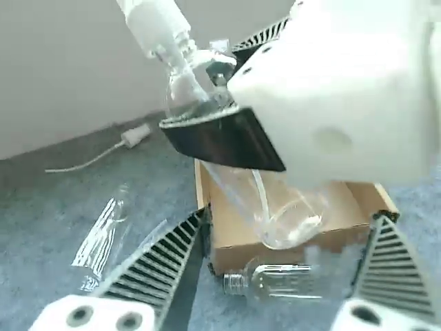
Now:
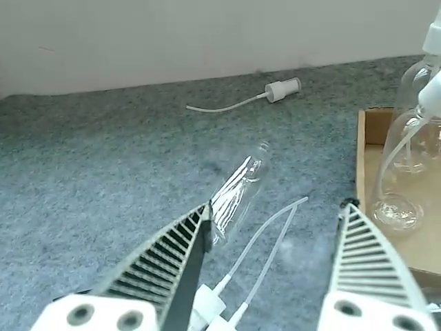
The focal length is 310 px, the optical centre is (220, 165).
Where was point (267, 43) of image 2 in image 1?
[113, 98]
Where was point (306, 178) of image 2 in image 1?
[168, 204]
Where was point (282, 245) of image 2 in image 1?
hidden
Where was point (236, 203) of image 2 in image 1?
[109, 245]
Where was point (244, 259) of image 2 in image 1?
hidden
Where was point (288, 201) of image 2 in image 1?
[155, 228]
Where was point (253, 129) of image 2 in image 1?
[117, 175]
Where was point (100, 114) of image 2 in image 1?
out of view
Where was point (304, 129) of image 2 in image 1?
[161, 164]
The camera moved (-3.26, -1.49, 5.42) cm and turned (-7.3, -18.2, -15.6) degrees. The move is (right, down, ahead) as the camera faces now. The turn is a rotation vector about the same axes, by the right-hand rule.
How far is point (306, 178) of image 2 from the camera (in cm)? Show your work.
Match in image 1: (168, 204)
Lens distortion: small
Corrected for the turn = (168, 204) rotated by (7.3, 18.2, 15.6) degrees = (263, 162)
Shift in x = 263 - 306 = -43 px
Pixels from centre = 263 - 220 = 43 px
Depth = (focal length · move right - pixels from centre · move ahead) / shift = (310 · (-3.26) - 43 · 5.42) / (-43) = (-1010.6 - 233.06) / (-43) = -1243.66 / (-43) = 28.9 cm
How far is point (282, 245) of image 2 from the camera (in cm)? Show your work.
Match in image 1: hidden, so can't triangulate
Depth by eye ≈ 24.8 cm
